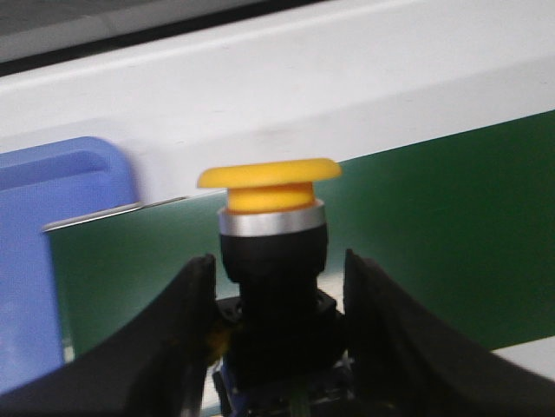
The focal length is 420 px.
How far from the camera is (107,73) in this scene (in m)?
0.424

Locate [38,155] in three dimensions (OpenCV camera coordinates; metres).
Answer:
(-0.209, -0.029, 0.374)

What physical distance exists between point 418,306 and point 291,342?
35 millimetres

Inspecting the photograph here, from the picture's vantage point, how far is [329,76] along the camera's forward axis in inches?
16.17

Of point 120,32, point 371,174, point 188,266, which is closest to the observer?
point 188,266

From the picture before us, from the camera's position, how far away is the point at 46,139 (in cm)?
40.9

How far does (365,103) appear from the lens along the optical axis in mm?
400

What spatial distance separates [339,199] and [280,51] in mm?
186

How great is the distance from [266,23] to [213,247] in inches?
9.75

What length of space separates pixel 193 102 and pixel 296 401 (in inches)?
13.61

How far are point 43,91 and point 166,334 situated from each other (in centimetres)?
42.4

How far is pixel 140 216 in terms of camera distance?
1.034ft

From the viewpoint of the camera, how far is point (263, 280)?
0.108 metres

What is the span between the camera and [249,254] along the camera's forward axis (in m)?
0.108

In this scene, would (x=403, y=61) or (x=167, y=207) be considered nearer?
(x=167, y=207)

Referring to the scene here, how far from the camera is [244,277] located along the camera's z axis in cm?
10.9

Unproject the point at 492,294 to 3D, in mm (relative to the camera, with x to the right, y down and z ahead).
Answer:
(144, 70, 288)

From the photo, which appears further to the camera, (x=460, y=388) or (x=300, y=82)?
(x=300, y=82)

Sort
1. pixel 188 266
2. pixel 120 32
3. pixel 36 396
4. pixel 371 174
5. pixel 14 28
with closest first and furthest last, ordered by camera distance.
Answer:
pixel 36 396 → pixel 188 266 → pixel 371 174 → pixel 14 28 → pixel 120 32

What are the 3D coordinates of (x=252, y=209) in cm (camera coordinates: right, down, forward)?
(-0.7, 0.5, 10.9)

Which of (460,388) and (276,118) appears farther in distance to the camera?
(276,118)

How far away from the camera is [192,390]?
0.302 ft

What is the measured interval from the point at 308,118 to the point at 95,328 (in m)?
0.248
